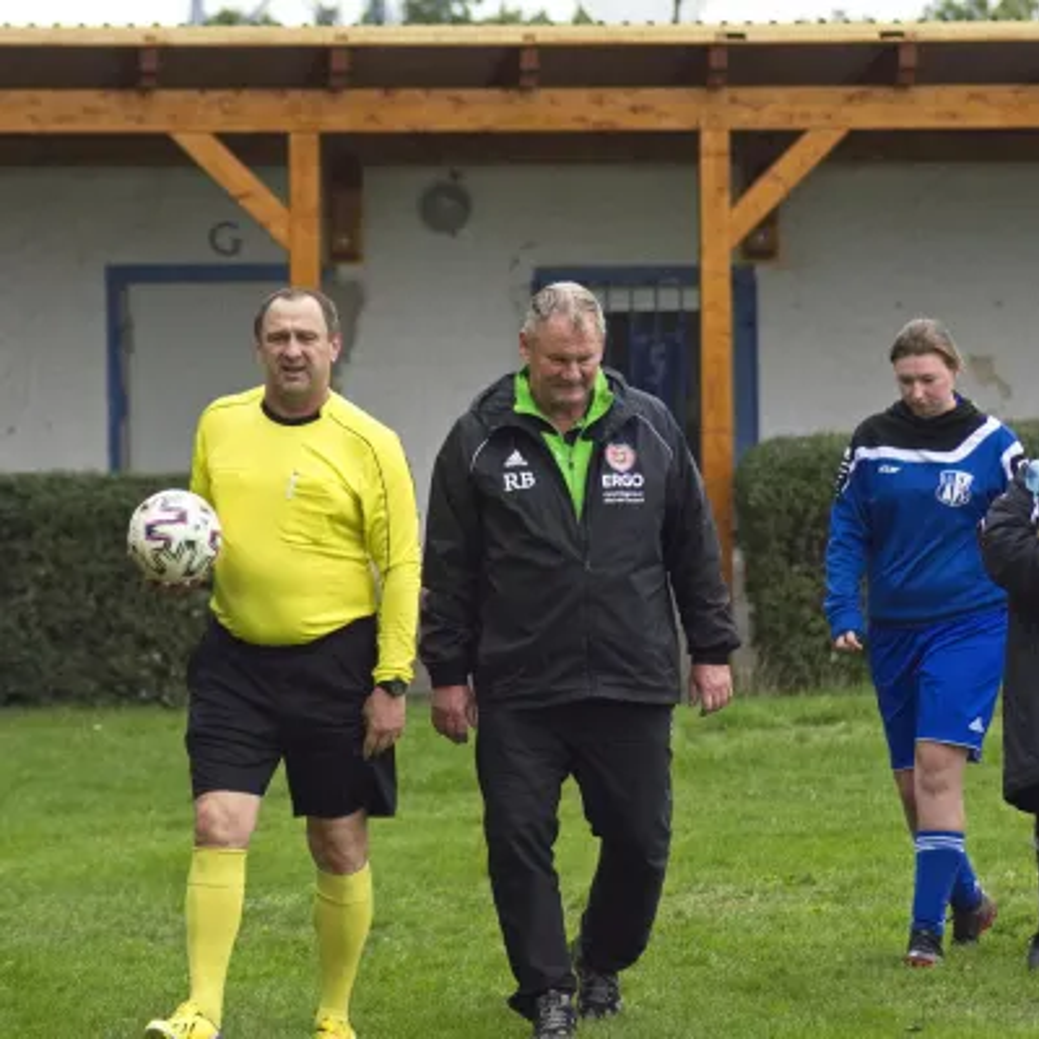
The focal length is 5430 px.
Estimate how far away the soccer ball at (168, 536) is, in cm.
1314.5
